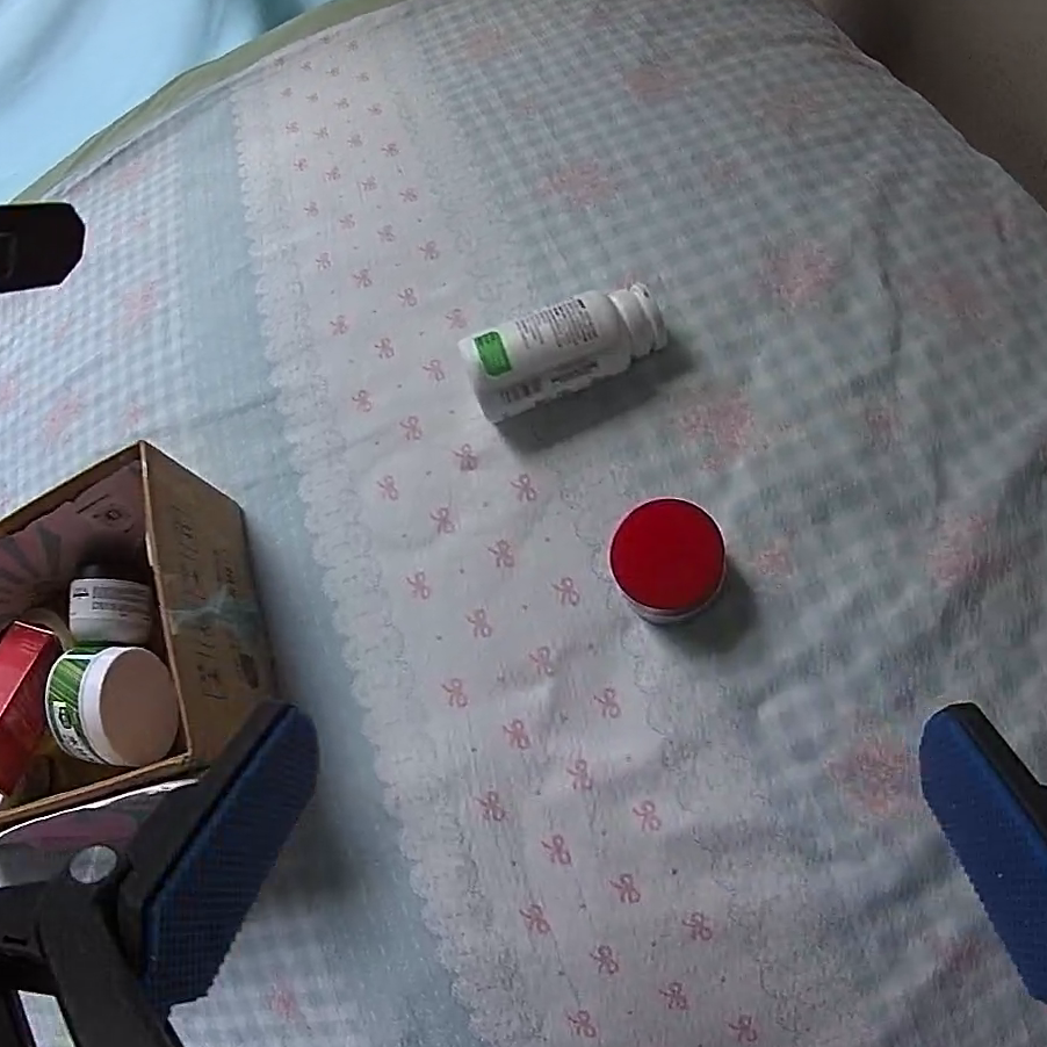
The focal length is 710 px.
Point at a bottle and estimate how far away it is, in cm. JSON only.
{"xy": [565, 346], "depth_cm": 35.7}
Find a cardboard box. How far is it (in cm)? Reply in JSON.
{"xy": [23, 561], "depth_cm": 33.1}
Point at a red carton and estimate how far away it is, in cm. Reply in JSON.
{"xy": [17, 661], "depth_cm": 31.2}
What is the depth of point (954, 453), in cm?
35.2
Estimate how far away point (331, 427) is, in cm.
40.4
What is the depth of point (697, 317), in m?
0.398
